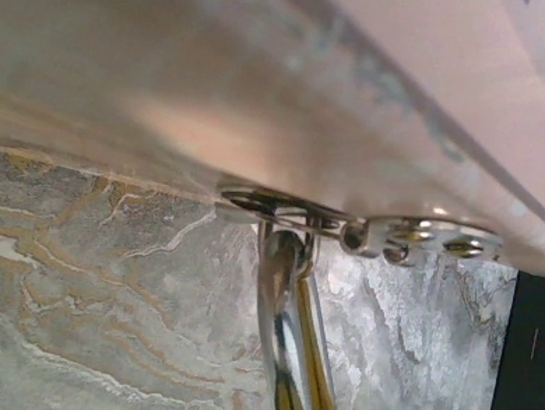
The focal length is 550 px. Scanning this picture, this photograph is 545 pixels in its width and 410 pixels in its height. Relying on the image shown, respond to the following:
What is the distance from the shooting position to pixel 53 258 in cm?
10.8

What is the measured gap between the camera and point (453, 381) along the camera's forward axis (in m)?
0.300

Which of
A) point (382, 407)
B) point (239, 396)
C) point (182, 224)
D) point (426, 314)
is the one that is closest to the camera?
point (182, 224)

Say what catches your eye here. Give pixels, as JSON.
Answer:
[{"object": "metal hasp", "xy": [294, 207]}]

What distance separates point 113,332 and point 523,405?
338 mm

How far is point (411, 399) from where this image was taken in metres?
0.254

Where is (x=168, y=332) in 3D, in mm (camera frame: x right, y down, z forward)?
(-24, 30, 132)

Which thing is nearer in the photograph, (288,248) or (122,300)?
(288,248)

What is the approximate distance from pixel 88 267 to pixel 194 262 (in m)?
0.029

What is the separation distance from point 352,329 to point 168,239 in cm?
9.8

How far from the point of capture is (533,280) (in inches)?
15.25

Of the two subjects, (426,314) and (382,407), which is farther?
(426,314)

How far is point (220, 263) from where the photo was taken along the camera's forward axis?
143 millimetres

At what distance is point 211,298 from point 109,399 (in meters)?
0.034

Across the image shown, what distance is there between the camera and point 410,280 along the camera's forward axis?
0.239 meters

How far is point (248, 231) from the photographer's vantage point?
0.495ft

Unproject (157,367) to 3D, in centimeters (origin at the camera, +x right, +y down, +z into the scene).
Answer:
(-2.7, 3.8, 13.0)

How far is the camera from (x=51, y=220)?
10.7 centimetres
